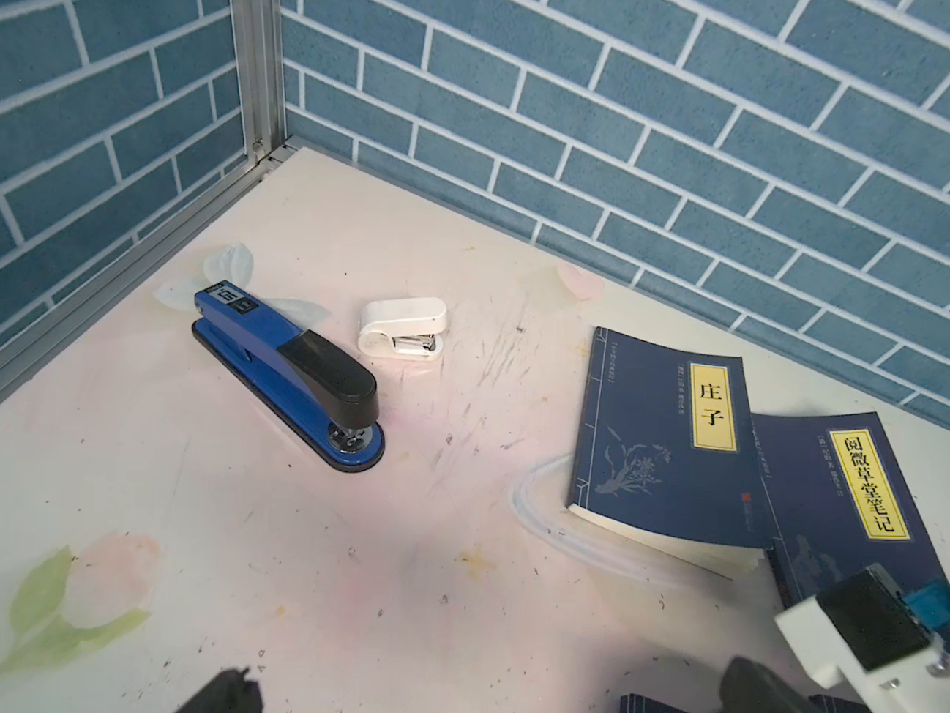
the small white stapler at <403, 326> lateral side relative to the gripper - Left
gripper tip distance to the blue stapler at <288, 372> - 0.244m
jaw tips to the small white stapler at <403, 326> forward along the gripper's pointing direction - 0.275m
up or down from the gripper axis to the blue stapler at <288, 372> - Down
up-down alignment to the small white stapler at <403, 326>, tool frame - Down by 0.033m
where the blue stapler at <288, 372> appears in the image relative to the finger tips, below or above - Above
